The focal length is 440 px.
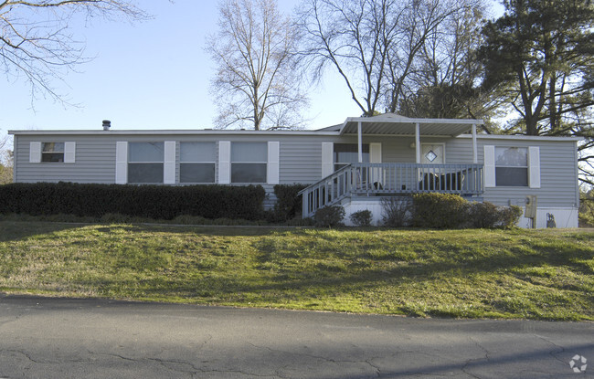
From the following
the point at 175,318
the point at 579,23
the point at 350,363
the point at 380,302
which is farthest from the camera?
the point at 579,23

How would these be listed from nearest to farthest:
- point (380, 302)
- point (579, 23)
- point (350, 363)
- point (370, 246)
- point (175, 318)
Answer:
1. point (350, 363)
2. point (175, 318)
3. point (380, 302)
4. point (370, 246)
5. point (579, 23)

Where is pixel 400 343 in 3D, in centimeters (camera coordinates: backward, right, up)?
(-450, 106, -158)

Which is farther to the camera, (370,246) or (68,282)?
(370,246)

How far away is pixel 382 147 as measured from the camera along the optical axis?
1587 cm

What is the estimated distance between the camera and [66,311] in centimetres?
550

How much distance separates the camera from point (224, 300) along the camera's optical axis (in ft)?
20.6

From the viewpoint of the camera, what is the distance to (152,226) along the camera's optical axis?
11219mm

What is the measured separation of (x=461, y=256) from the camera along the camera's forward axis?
8305 millimetres

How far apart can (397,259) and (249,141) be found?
859 cm

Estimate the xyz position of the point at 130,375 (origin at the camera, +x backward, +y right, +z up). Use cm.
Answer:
(-363, -138, -154)

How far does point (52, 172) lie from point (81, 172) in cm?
102

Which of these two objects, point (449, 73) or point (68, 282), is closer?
point (68, 282)

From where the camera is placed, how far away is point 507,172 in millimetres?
15656

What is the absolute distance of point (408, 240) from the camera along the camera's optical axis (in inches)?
366

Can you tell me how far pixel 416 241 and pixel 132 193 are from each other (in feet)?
29.6

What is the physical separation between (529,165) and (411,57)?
12.7 meters

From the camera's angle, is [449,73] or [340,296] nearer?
[340,296]

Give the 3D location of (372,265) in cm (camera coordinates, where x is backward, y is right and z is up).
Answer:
(-793, 136, -137)

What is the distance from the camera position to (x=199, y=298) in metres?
6.36

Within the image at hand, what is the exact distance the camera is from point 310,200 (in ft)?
44.4

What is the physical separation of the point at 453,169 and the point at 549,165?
468cm

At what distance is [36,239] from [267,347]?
748 cm
